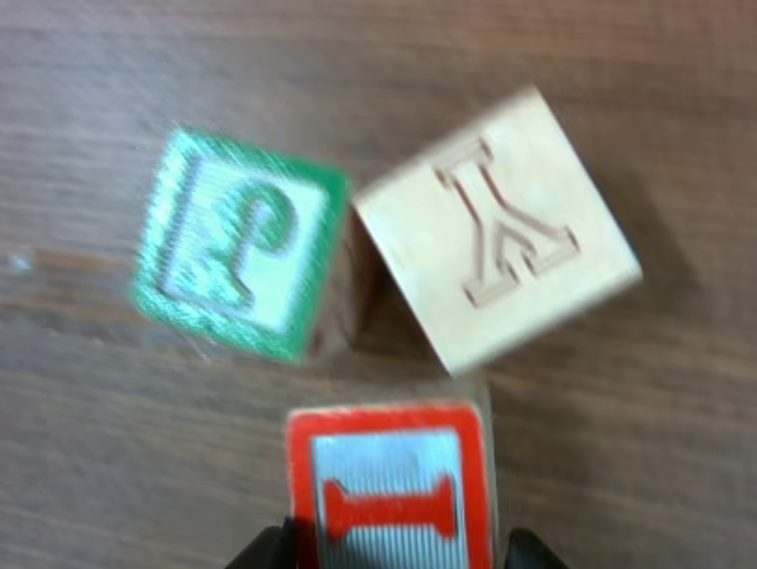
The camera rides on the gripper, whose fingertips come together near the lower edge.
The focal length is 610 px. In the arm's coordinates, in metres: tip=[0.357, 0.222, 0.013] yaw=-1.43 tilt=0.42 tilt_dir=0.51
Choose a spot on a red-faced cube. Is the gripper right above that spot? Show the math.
Red-faced cube: at (390, 463)
Where the gripper would land: (397, 556)
Offset right in the picture ≈ 0.000 m
Offset up in the picture ≈ 0.015 m
Picture right, in the arm's axes = (cos(yaw), sin(yaw)) = (cos(-1.43), sin(-1.43)) = (0.140, -0.990)
Picture up, in the arm's axes = (-sin(yaw), cos(yaw)) = (0.990, 0.140)
Move = offset right × picture right + offset up × picture up = 0.000 × (0.140, -0.990) + 0.015 × (0.990, 0.140) = (0.015, 0.002) m
Target = tip + move = (0.357, 0.222) + (0.015, 0.002) = (0.372, 0.224) m
Distance to move = √(0.015² + 0.002²) = 0.015 m
Lined up (within 0.02 m)? 0.015 < 0.02, so yes
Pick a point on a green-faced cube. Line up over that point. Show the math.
Green-faced cube: at (248, 204)
Where the gripper would land: (397, 556)
Offset right in the picture ≈ -0.022 m
Offset up in the picture ≈ 0.054 m
Picture right, in the arm's axes = (cos(yaw), sin(yaw)) = (cos(-1.43), sin(-1.43)) = (0.140, -0.990)
Picture up, in the arm's axes = (-sin(yaw), cos(yaw)) = (0.990, 0.140)
Move = offset right × picture right + offset up × picture up = -0.022 × (0.140, -0.990) + 0.054 × (0.990, 0.140) = (0.050, 0.029) m
Target = tip + move = (0.357, 0.222) + (0.050, 0.029) = (0.407, 0.251) m
Distance to move = √(0.050² + 0.029²) = 0.058 m
Already lined up (within 0.02 m)? 0.058 ≥ 0.02, so no
